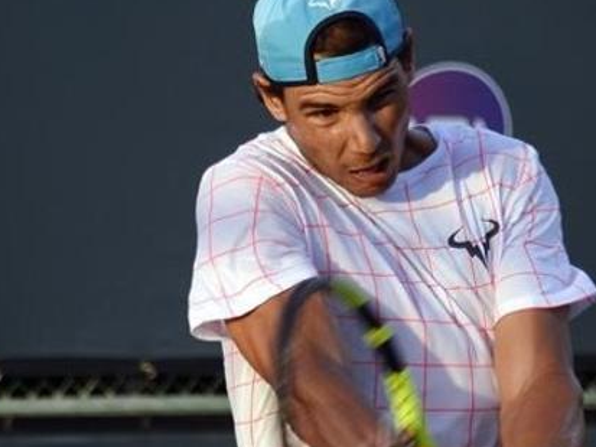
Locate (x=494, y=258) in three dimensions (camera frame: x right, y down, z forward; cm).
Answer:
(31, 6, 855)

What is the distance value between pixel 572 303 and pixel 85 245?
18.5ft

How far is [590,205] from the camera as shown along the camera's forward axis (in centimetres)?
1487

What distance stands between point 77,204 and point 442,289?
561cm

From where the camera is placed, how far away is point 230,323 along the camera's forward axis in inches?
325

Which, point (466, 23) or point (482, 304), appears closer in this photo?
point (482, 304)

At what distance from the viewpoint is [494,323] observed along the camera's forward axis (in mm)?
8475

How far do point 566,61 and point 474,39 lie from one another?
336 mm

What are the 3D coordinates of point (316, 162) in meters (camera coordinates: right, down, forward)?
(0.03, -0.10, 8.54)

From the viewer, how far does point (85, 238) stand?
14.0 m

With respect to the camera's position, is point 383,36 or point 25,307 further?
point 25,307

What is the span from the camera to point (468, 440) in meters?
8.42

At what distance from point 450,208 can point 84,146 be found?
18.1ft

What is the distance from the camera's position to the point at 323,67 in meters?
8.28

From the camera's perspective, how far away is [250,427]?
28.1 feet

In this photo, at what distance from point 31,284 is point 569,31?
1.81 m

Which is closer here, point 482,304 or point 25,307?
point 482,304

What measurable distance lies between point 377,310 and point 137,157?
5.80m

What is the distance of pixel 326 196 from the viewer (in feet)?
28.0

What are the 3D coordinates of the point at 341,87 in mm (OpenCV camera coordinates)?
(66, -208, 8303)

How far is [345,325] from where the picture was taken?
327 inches
